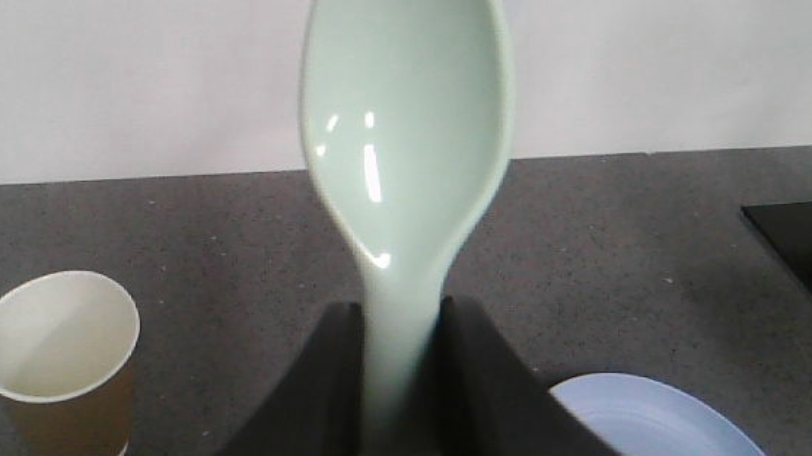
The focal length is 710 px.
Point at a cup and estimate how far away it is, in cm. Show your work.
Location: (54, 344)
Edge pixels: (21, 285), (126, 443)
Size in pixels = √((126 − 21)² + (443 − 285)²) = 190 px
True size ≈ 12.6 cm
Depth = focal length × true size / size in pixels = 710 × 12.6 / 190 = 47.1 cm
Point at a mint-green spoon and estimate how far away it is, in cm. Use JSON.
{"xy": [407, 70], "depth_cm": 13.0}
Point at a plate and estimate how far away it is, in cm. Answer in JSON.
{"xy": [682, 442], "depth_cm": 56.2}
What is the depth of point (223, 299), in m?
0.608
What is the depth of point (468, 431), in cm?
8.8
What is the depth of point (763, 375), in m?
0.640
